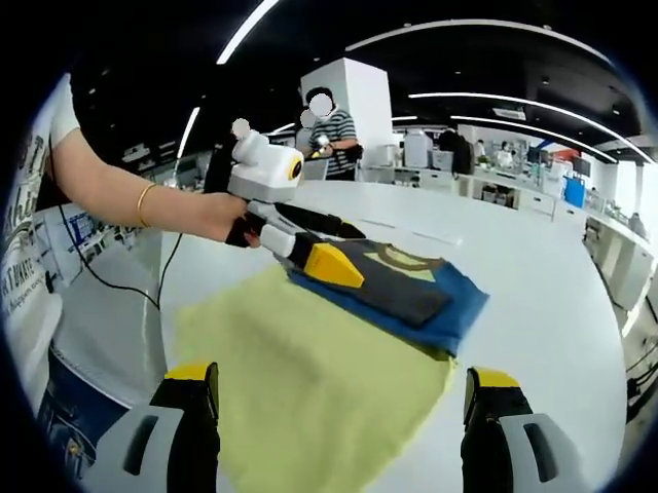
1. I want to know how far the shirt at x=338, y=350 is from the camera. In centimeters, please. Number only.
23.2
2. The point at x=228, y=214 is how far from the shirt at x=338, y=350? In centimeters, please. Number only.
19.4
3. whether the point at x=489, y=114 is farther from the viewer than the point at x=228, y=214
yes
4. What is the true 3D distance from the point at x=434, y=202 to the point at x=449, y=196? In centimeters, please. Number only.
18.2
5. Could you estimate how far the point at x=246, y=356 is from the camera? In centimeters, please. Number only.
22.8
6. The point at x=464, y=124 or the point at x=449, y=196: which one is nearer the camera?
point at x=449, y=196
